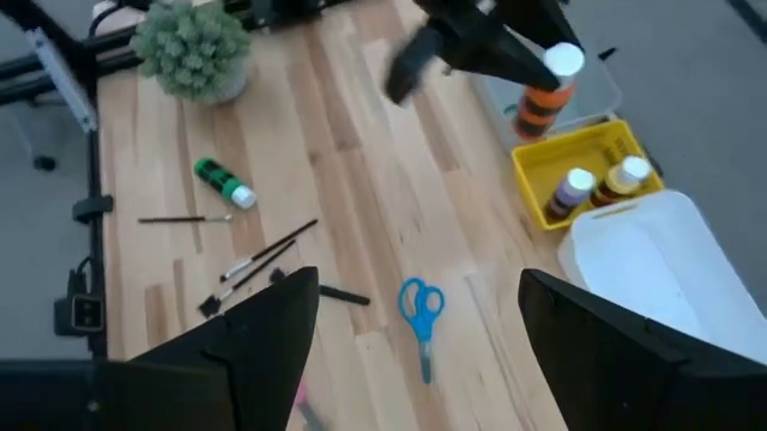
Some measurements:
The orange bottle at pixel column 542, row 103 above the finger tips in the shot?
yes
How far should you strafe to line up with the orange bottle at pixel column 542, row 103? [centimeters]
right: 10.9 cm
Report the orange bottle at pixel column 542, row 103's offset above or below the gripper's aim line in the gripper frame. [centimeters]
up: 3.3 cm
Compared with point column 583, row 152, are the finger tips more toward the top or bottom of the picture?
bottom
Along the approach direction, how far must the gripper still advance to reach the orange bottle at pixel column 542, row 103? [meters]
0.208 m
